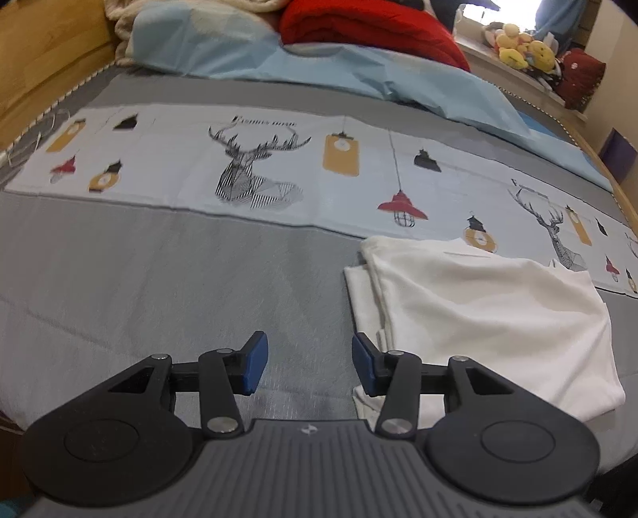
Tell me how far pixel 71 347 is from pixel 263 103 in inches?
22.89

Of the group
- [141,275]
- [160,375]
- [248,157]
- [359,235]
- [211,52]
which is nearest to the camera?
[160,375]

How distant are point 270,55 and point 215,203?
1.833ft

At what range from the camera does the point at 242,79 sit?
25.35 inches

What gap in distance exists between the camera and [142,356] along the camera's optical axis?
262 mm

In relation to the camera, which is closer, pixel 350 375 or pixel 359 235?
pixel 350 375

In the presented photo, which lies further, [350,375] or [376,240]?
[376,240]

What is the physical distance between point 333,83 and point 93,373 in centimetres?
77.6

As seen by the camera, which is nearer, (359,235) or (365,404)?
(365,404)

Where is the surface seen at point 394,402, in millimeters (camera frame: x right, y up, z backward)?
(22, -35, -70)

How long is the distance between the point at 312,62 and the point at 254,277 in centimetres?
66.0

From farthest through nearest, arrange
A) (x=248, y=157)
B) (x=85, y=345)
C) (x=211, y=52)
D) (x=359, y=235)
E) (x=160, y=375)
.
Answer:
(x=211, y=52), (x=248, y=157), (x=359, y=235), (x=85, y=345), (x=160, y=375)

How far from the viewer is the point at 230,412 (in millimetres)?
64

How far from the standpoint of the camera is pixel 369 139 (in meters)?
0.530

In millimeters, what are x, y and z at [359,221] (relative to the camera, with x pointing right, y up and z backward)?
(66, 63, -399)

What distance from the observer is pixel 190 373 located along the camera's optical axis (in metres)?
0.087

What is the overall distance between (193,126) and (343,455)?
58.9 centimetres

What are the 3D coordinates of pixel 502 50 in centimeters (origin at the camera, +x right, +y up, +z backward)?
(91.5, 104.6, -90.3)

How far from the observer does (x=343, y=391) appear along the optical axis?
27.2cm

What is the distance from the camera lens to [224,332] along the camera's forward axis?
0.953 feet

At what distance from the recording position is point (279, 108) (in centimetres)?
56.3

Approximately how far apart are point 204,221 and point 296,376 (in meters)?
0.228

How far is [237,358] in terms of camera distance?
9.9 cm
